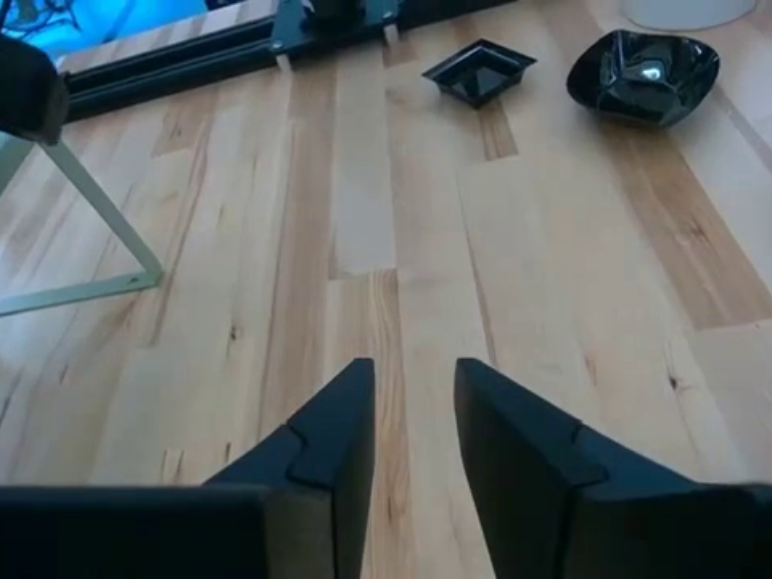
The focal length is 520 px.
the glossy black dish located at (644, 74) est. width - 8.2cm.
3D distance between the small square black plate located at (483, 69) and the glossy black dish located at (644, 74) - 12.2cm.
